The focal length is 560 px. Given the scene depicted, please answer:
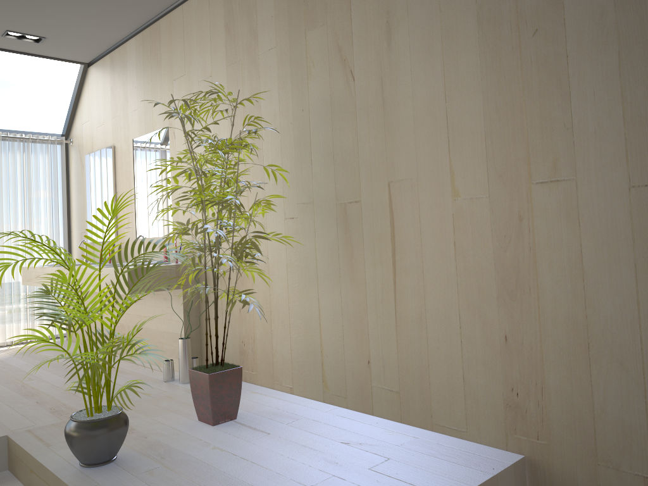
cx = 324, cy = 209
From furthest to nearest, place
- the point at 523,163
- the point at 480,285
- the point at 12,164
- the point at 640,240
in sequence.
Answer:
the point at 12,164 → the point at 480,285 → the point at 523,163 → the point at 640,240

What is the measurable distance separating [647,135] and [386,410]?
1.71 m

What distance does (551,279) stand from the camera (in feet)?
7.09

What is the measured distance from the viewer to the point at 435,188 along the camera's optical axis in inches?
101

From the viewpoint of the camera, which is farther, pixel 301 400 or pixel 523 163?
pixel 301 400

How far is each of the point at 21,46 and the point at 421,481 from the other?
4.92m

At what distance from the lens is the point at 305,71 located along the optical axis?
3200mm

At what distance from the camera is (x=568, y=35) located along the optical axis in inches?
83.1

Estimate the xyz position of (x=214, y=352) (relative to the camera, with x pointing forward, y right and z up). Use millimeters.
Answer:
(3918, -768, -1003)

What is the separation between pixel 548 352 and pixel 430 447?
652mm

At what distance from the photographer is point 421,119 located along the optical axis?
2608 millimetres

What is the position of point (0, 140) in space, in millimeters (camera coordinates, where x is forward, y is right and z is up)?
(5465, -3158, 675)

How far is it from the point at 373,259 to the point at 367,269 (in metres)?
0.06

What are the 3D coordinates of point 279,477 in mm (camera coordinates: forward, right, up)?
(2155, -172, -1031)

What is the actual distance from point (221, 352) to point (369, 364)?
4.54ft

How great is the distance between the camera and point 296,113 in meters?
3.26

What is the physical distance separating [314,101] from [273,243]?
898mm

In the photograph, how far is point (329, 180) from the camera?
10.0ft

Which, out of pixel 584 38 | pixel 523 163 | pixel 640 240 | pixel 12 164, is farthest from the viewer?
pixel 12 164

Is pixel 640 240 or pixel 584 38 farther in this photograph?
pixel 584 38

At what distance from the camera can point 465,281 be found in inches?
96.0

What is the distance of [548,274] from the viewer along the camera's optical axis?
217cm

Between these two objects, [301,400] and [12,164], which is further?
[12,164]
